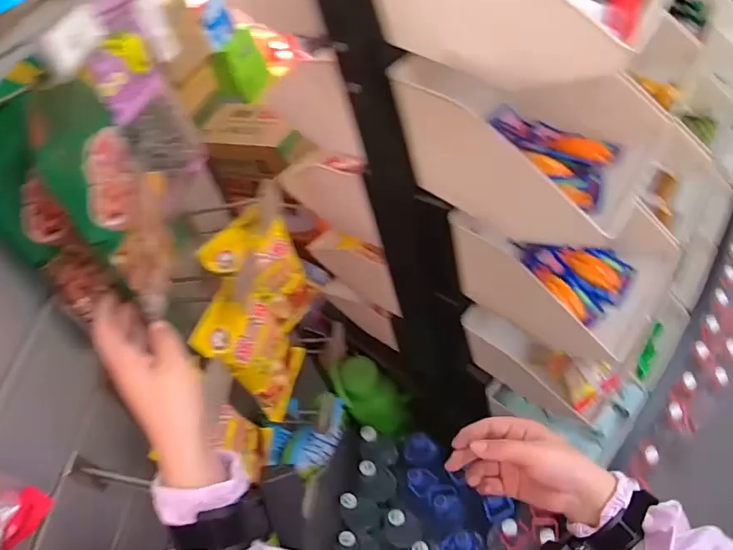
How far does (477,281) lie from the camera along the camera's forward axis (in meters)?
0.71

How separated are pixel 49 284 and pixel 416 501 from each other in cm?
104.0

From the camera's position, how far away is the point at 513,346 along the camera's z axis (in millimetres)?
808

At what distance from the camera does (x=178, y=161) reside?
1.858 feet

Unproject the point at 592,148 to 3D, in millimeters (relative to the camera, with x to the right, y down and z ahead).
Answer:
(292, -147, 595)

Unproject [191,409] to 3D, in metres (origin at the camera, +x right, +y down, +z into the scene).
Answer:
(-0.112, 0.092, 0.319)

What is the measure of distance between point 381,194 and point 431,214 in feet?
0.26

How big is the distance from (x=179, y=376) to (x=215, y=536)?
0.11 meters

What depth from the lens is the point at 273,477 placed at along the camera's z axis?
350mm

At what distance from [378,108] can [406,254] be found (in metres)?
0.28

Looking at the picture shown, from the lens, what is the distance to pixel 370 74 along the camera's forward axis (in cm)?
52.6

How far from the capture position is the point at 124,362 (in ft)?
1.04

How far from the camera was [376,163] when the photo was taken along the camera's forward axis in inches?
25.16

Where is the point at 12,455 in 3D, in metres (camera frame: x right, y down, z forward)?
(-0.267, 0.157, 0.318)

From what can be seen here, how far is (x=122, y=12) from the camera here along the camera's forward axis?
0.47 metres

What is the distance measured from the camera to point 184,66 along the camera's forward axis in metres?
1.36

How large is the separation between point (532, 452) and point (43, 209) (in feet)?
1.45
